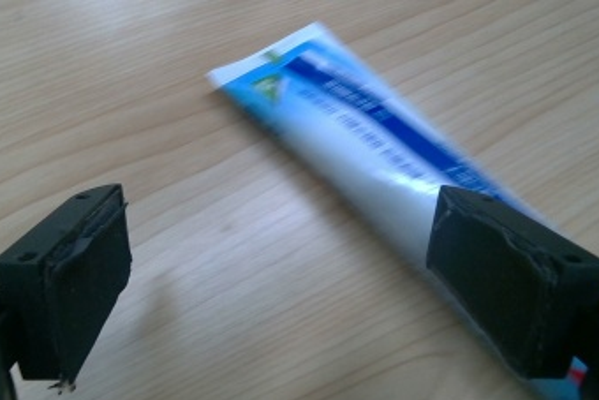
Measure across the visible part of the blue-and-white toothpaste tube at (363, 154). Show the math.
True size ≈ 4.0 cm
Opposite edges: (335, 186), (408, 104)
Size in the image = √((408 − 335)² + (186 − 104)²) = 110 px
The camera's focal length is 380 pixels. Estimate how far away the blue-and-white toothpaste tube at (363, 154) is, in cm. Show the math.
Distance = focal length × true size ÷ size in the image = 380 × 4.0 ÷ 110 = 13.8 cm
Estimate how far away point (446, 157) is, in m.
0.125
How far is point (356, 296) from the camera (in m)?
0.135
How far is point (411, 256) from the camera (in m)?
0.128
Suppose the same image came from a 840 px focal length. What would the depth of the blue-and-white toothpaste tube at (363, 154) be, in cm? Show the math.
Distance = focal length × true size ÷ size in the image = 840 × 4.0 ÷ 110 = 30.5 cm
